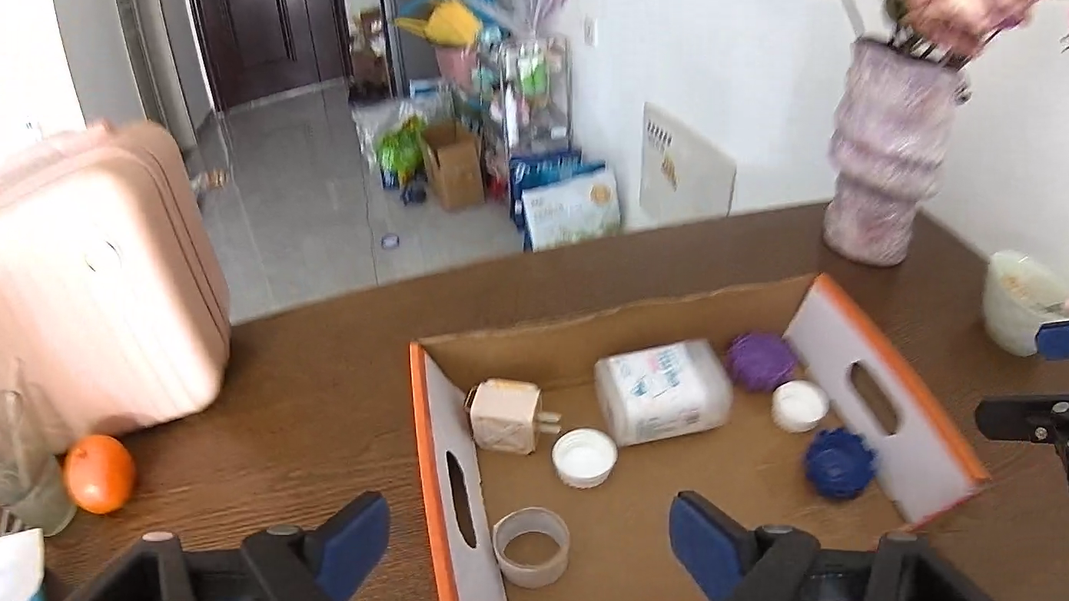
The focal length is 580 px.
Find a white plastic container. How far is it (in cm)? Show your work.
Location: (662, 392)
Opposite edges: (600, 405), (728, 379)
Span in pixels = √((728 − 600)² + (405 − 379)²) = 131 px
Real span ≈ 9.0 cm
Depth = focal length × real span / span in pixels = 580 × 9.0 / 131 = 39.8 cm
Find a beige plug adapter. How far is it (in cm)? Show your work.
Location: (505, 417)
Opposite edges: (508, 454), (519, 381)
Span in pixels = √((519 − 508)² + (454 − 381)²) = 74 px
Real span ≈ 5.0 cm
Depth = focal length × real span / span in pixels = 580 × 5.0 / 74 = 39.2 cm
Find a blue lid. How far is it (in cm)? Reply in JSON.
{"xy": [839, 463], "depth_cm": 35.0}
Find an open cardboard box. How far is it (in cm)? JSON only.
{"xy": [897, 400], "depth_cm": 34.3}
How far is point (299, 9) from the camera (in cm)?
343.3
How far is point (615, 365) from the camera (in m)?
0.394
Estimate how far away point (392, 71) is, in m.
2.631
